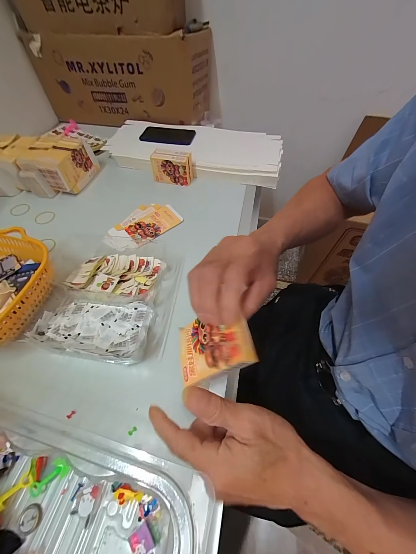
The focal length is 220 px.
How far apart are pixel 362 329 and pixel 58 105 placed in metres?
1.119

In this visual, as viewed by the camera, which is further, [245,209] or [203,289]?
[245,209]

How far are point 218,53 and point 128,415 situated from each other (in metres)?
1.139

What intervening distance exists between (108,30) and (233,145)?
1.496 ft

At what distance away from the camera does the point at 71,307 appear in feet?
1.259

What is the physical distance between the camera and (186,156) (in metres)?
0.537

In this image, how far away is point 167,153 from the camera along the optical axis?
55.1 cm

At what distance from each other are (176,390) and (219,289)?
21.5cm

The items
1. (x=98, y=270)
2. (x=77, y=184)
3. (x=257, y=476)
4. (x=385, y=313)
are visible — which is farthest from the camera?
(x=77, y=184)

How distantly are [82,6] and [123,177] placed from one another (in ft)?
1.417

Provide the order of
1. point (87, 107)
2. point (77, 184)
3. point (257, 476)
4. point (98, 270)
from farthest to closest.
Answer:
point (87, 107) > point (77, 184) > point (98, 270) > point (257, 476)

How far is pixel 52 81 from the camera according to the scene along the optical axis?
0.713 meters

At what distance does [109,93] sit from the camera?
710 mm

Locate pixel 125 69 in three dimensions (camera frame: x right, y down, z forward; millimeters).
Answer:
(-242, -610, 650)

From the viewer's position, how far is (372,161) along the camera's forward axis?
27.4 centimetres

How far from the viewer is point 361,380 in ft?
0.848

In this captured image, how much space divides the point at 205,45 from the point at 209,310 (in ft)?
3.217

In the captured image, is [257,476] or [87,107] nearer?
[257,476]

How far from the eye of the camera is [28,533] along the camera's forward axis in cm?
24.3

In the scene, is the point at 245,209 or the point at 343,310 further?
the point at 245,209

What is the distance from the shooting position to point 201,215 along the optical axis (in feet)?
2.063

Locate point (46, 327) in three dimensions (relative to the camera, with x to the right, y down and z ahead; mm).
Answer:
(-256, 81, 350)

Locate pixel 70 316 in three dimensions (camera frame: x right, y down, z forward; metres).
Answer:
(-0.230, 0.066, 0.368)
